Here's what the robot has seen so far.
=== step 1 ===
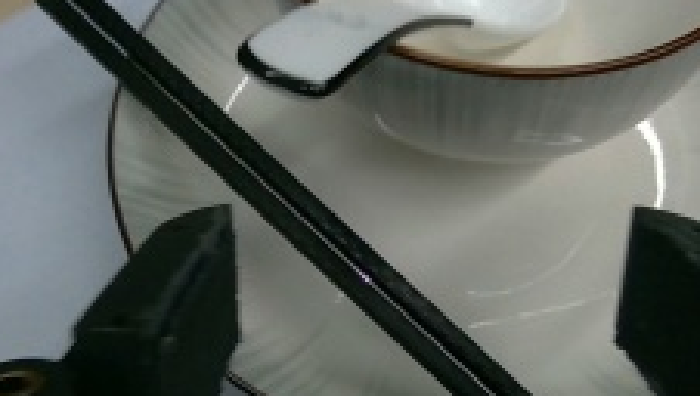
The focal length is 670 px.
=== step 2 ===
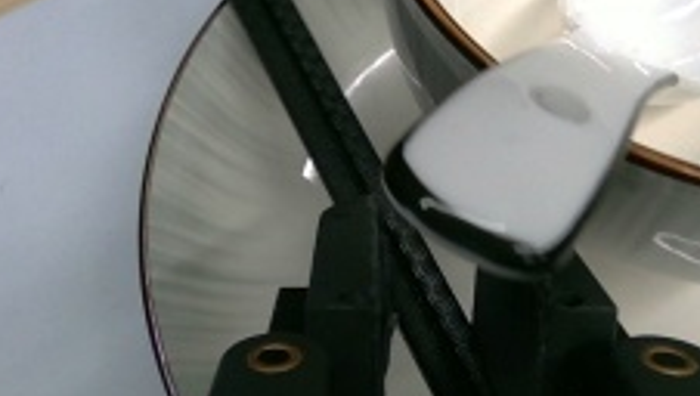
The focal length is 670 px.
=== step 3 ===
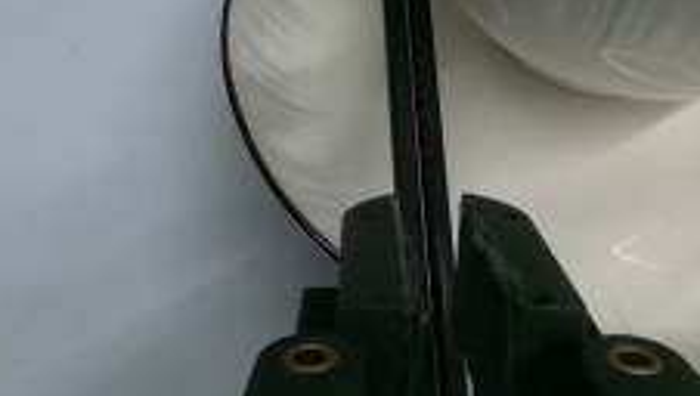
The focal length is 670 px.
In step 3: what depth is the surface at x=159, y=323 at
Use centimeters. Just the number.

15.6

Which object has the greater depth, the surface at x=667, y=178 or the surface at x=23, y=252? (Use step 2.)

surface at x=23, y=252

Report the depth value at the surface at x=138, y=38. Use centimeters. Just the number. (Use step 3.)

20.0

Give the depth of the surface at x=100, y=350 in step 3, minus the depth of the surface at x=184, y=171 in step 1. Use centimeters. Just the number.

-3.5

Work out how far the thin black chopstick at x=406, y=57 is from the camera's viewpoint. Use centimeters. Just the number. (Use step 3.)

12.2

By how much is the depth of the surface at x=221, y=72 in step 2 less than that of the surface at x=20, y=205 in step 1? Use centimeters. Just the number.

5.6

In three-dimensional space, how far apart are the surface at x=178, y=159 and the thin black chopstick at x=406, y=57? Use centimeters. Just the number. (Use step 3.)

8.1

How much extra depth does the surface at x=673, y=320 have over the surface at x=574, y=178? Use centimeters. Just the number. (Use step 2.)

7.6

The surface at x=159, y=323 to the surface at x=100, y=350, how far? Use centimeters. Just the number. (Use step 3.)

1.4

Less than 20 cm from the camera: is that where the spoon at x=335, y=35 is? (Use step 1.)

yes

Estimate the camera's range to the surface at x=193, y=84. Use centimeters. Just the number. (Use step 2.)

14.1

